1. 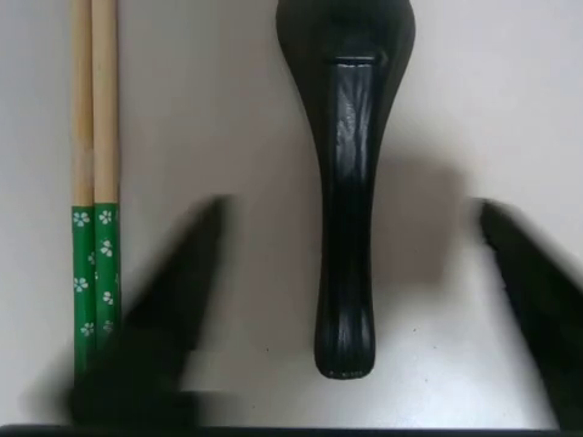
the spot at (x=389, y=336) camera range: 6 inches
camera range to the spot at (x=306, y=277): 6 inches
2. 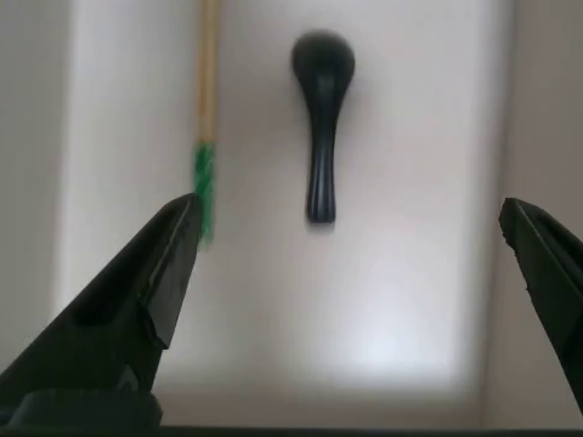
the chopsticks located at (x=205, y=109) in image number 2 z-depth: 12 inches
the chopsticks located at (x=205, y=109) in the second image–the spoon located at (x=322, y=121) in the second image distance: 3 inches
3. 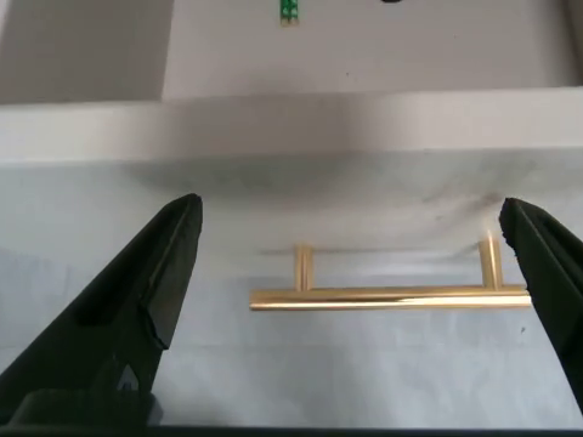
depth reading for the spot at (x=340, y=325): 25 inches
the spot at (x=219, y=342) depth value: 27 inches
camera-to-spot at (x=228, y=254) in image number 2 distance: 13 inches
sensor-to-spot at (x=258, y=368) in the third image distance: 26 inches
